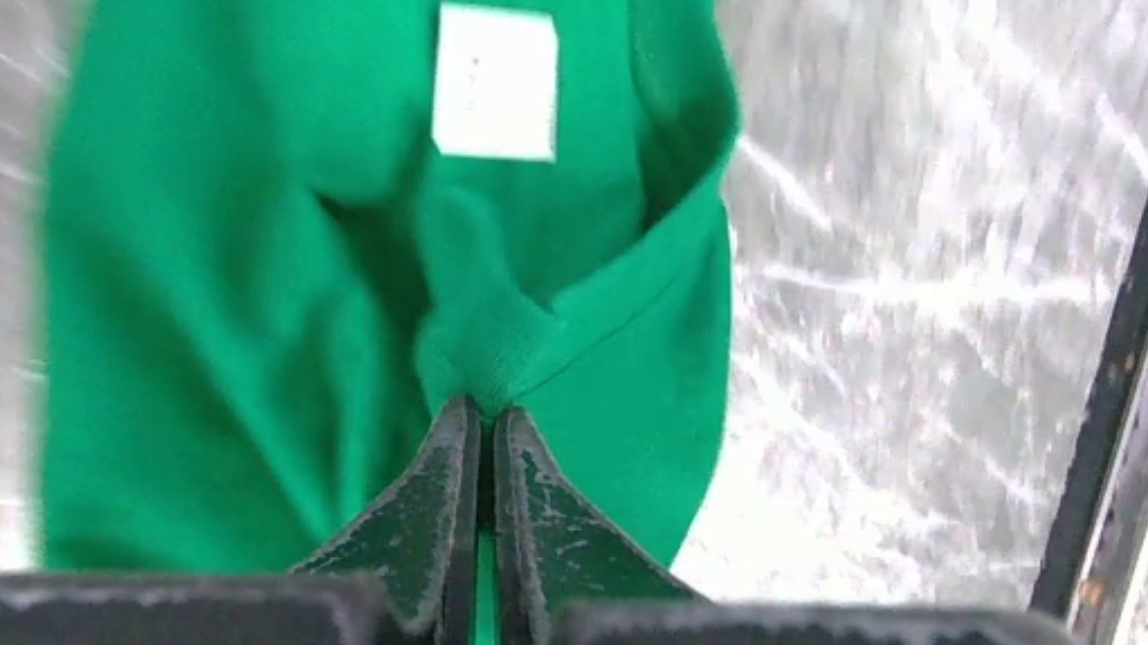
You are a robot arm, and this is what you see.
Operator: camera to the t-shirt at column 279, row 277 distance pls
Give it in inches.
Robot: 7.6 in.
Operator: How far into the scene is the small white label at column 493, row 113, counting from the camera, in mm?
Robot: 210 mm.
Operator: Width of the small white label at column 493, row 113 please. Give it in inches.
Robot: 1.1 in.
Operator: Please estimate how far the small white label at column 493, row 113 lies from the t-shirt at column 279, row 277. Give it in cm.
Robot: 6.3 cm.
